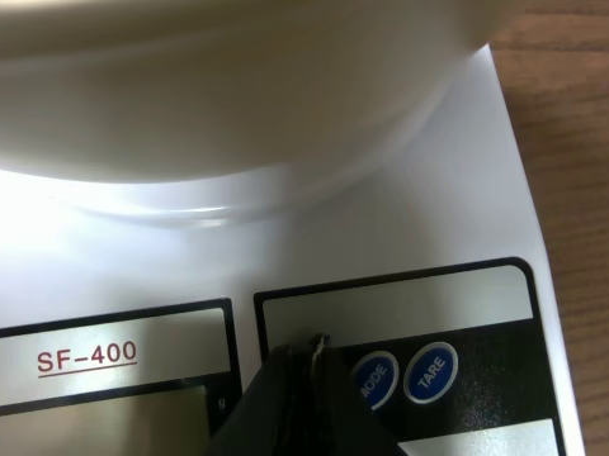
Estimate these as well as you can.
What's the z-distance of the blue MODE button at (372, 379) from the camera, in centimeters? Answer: About 9.6 centimeters.
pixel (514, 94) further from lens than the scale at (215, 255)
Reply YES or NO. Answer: YES.
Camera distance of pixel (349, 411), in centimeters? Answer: About 6.6 centimeters.
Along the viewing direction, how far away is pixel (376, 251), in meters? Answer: About 0.099 meters.
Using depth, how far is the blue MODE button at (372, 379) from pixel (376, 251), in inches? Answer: About 1.2 inches.
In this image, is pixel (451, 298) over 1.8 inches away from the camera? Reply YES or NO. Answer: YES.
